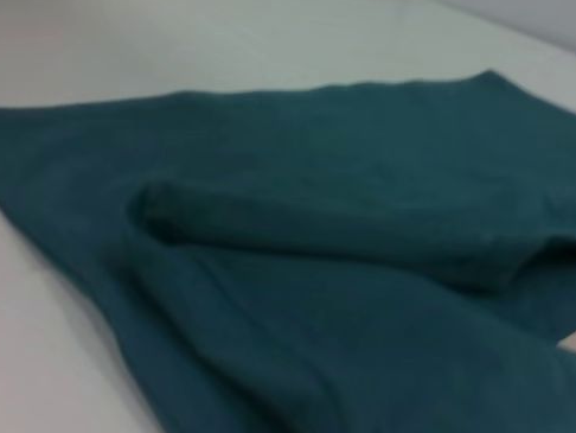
Point (360,112) and point (313,371): which one is nearer to the camera?
point (313,371)
Say whether point (487,141) is located less than 82 cm from the camera that shot this. Answer yes or no.
yes
Say how far point (360,112) is from point (319,269). Report lengths in cm. Digits only.
26.1
How far apart are point (313,371) and point (44,188) in real space, point to point, in cm? Digits only.
19.3
Find the difference in distance from the camera, point (251,90) versus point (44,188). Report lengths in cm. Digits only.
20.2
